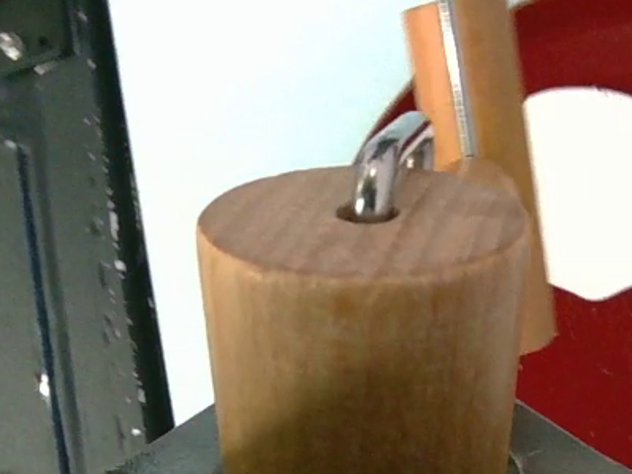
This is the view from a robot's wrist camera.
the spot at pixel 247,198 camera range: 8.2 cm
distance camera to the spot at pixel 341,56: 37.4 cm
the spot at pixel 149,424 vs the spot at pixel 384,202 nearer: The spot at pixel 384,202
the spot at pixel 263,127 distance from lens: 38.7 cm
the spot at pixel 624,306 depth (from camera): 30.6 cm
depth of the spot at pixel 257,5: 39.6 cm
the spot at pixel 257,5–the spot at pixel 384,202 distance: 34.5 cm
